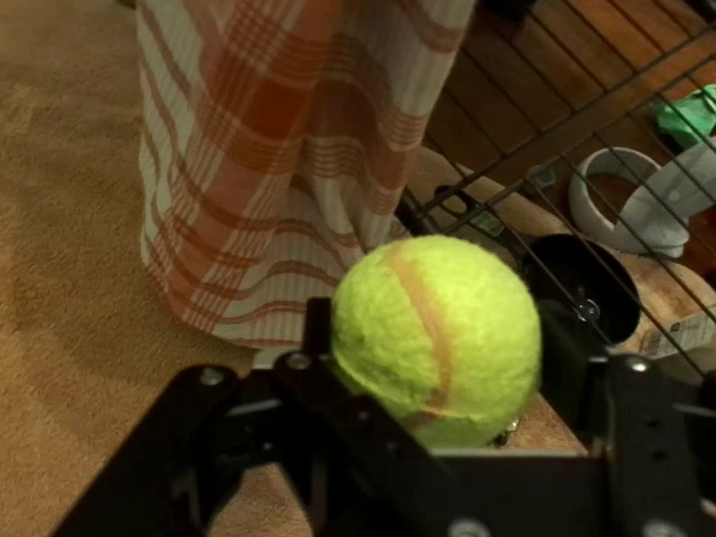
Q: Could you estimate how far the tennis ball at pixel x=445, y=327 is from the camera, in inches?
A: 5.6
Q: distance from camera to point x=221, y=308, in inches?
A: 12.1
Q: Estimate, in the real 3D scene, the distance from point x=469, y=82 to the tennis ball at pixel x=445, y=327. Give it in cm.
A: 41.9
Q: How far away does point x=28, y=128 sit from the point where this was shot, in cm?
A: 41.5
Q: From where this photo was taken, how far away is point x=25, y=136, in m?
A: 0.412
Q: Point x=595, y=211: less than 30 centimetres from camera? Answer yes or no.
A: No
